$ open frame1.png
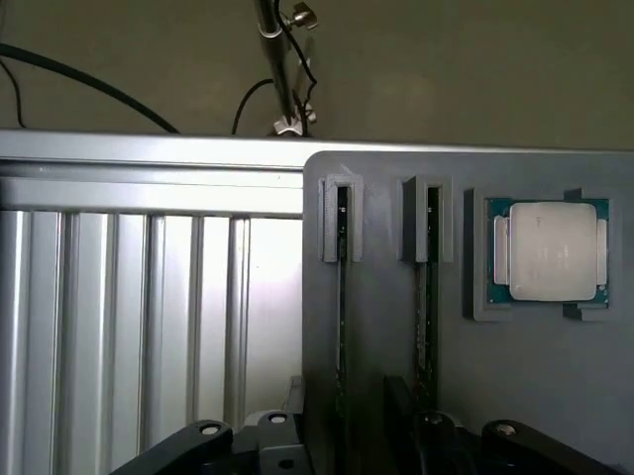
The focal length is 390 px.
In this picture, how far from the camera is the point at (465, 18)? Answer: Looking through the camera, the point at (465, 18) is about 106.6 centimeters away.
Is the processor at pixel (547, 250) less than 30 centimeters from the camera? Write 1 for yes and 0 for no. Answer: 1
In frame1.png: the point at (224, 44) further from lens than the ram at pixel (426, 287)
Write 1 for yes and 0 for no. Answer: 1
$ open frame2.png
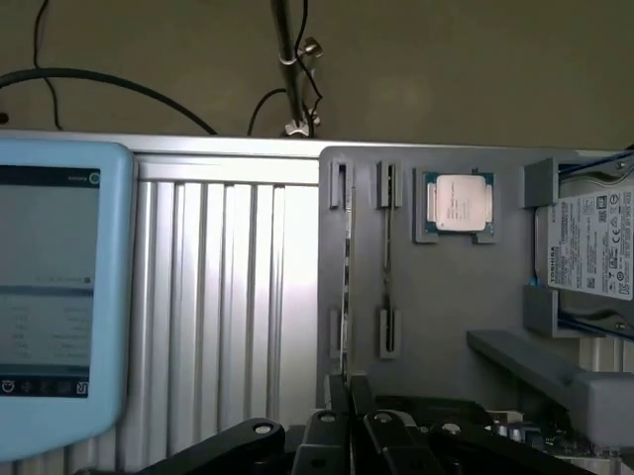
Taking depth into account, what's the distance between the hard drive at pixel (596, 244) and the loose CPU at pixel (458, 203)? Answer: The hard drive at pixel (596, 244) and the loose CPU at pixel (458, 203) are 9.1 centimeters apart.
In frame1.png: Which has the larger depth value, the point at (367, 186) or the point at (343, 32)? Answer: Seen from the camera, of the point at (367, 186) and the point at (343, 32) the further one is the point at (343, 32).
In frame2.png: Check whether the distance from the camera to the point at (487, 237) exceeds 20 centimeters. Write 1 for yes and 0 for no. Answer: 1
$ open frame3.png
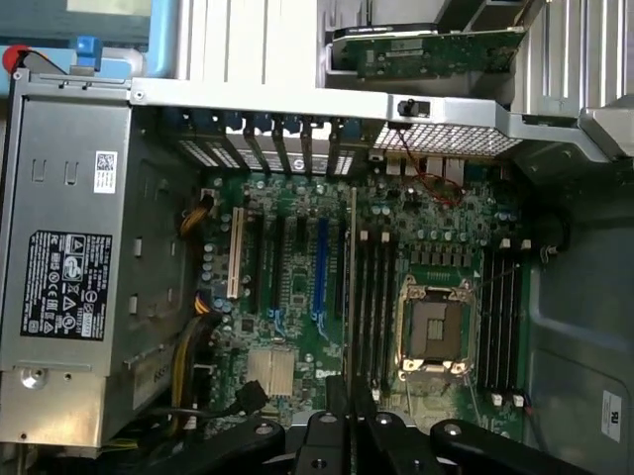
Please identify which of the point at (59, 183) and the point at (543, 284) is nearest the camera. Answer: Of the point at (59, 183) and the point at (543, 284), the shallower in depth is the point at (59, 183).
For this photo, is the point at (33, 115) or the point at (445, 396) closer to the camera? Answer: Measured from the camera, the closer of the point at (33, 115) and the point at (445, 396) is the point at (33, 115).
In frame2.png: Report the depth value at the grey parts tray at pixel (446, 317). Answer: From where the picture was taken, the grey parts tray at pixel (446, 317) is about 30.3 centimeters away.
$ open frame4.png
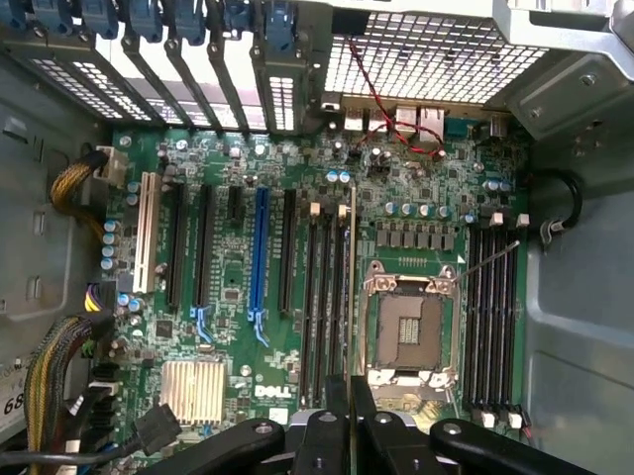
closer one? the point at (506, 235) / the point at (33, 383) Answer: When the point at (506, 235) and the point at (33, 383) are compared by distance to the camera, the closer is the point at (33, 383).
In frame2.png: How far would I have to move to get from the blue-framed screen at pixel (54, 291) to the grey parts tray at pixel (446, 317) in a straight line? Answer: The actual distance between the blue-framed screen at pixel (54, 291) and the grey parts tray at pixel (446, 317) is close to 29.1 centimeters.
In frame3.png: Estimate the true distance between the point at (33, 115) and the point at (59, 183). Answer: The straight-line distance between the point at (33, 115) and the point at (59, 183) is 4.6 centimeters.
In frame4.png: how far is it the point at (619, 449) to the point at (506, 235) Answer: The straight-line distance between the point at (619, 449) and the point at (506, 235) is 15.0 centimeters.
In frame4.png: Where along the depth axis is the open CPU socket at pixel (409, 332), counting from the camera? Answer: Measured from the camera, the open CPU socket at pixel (409, 332) is 29.6 centimeters away.
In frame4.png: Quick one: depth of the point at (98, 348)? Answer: Along the camera's viewing axis, the point at (98, 348) is 26.4 centimeters out.
